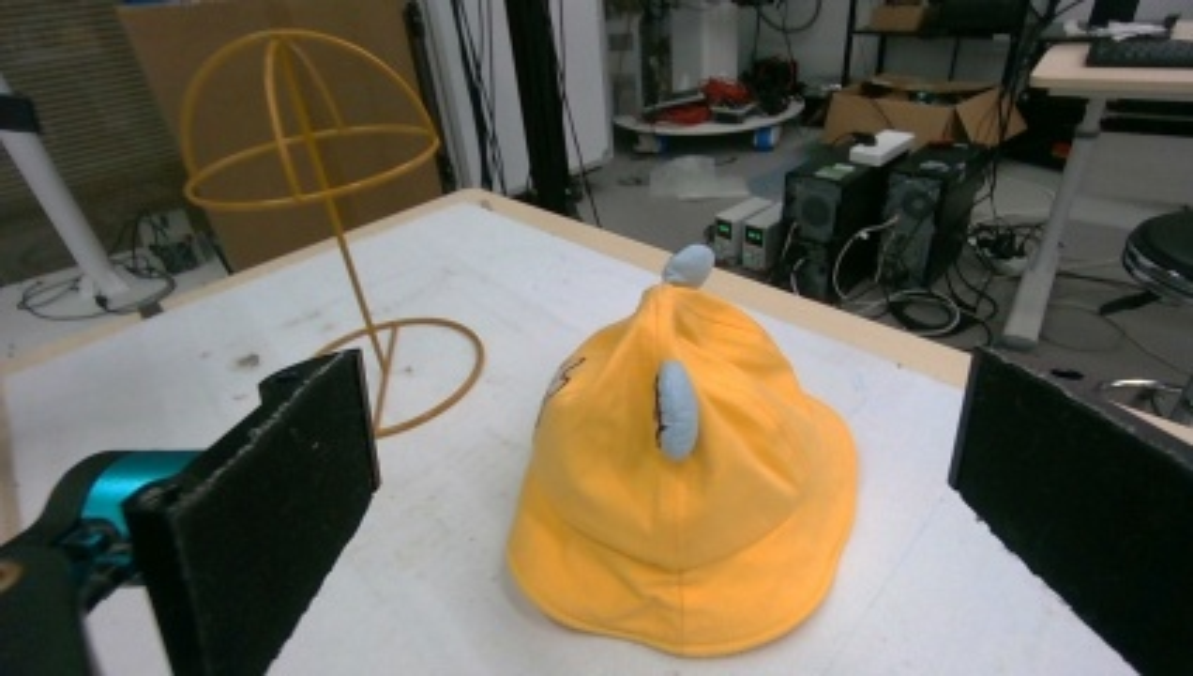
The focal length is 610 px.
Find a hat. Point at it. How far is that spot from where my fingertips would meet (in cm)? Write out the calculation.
Where the fingertips would meet: pixel (645, 373), depth ≈ 11.2 cm
Hat: pixel (685, 471), depth ≈ 27.6 cm
Forward = object depth − fingertip depth = 27.6 − 11.2 = 16.4 cm
Right of the fingertips ≈ 3.1 cm
Down from the fingertips ≈ 5.4 cm
Total distance = √(forward² + right² + down²) = √(16.4² + 3.1² + 5.4²) = 17.5 cm
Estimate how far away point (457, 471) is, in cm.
39.9
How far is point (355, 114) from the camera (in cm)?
201.1
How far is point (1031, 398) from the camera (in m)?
0.07
